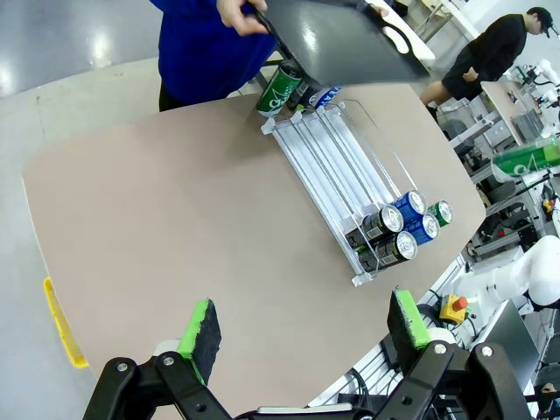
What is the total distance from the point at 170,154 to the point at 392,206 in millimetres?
413

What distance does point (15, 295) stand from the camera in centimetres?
94.2

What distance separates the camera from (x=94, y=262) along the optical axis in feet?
1.380

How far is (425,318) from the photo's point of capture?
853 millimetres

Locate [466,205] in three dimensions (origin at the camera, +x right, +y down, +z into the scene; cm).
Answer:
(61.4, -3.0, 91.5)

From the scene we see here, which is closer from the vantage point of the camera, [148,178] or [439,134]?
[148,178]

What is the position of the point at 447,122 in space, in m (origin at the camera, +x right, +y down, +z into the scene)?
(1.349, -0.733, 2.228)

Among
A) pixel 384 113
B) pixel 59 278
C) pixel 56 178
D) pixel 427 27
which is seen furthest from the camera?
pixel 427 27

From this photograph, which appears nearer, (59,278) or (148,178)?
(59,278)

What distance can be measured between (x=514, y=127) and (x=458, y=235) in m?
1.612

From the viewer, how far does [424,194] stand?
819 mm

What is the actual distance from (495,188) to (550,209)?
2.244ft

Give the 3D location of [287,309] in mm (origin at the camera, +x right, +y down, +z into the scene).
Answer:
(14, 164, 530)

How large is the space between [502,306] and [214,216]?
1.123 metres

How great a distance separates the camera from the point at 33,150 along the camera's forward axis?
1.187m

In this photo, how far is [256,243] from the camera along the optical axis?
552 mm

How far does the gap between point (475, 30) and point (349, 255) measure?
3.663 meters

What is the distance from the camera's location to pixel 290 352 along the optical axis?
0.502 metres

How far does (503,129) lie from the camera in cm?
322.3

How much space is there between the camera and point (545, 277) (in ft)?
2.066

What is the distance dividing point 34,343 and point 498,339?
1772 millimetres

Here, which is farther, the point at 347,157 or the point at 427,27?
the point at 427,27

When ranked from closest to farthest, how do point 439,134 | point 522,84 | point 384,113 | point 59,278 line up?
point 59,278, point 384,113, point 439,134, point 522,84
